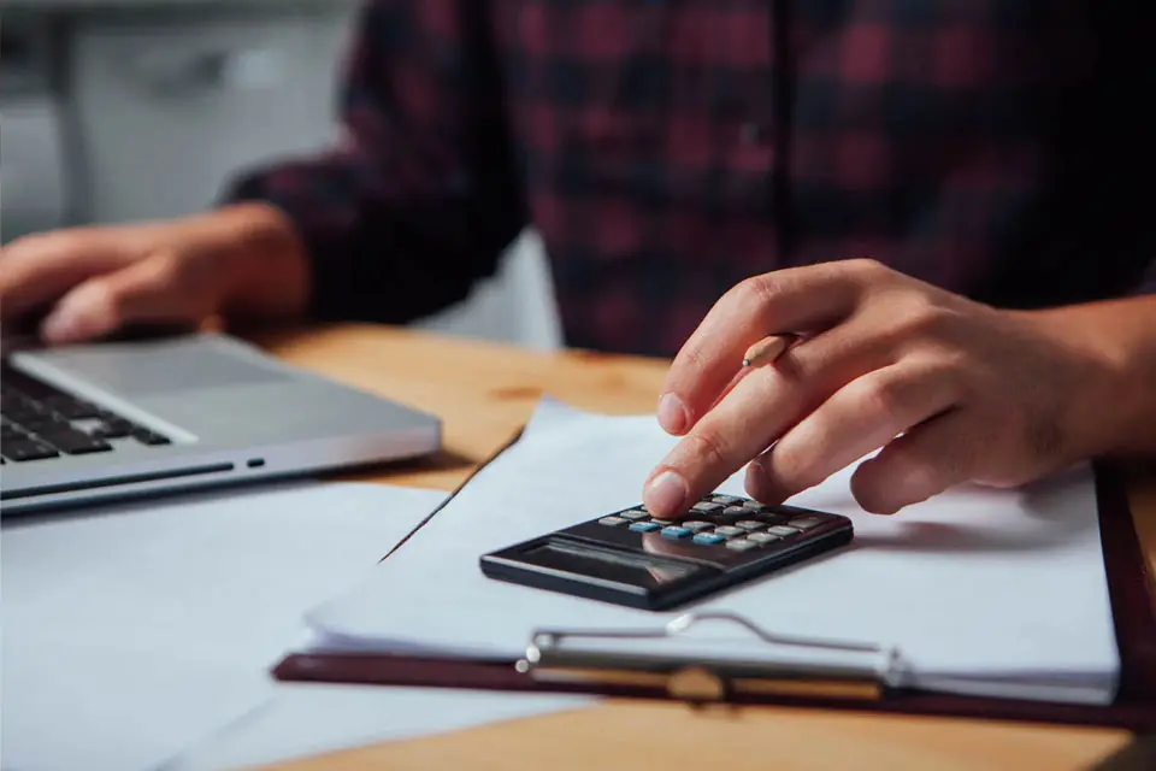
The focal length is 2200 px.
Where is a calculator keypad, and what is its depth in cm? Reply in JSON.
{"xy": [723, 524], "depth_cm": 65.4}
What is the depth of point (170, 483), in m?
0.753
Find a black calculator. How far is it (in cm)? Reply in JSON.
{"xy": [670, 552], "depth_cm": 62.3}
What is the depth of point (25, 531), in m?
0.715
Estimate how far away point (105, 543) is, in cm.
69.9
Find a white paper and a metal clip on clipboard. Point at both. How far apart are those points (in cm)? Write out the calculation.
White paper: pixel (876, 589), depth: about 61.1 cm
Metal clip on clipboard: pixel (711, 670), depth: about 55.7 cm
Difference across the image: about 5.2 cm
Depth difference = 61.1 - 55.7 = 5.4 cm
Straight-line distance = sqrt(difference across the image^2 + depth difference^2) = sqrt(5.2^2 + 5.4^2) = 7.5 cm
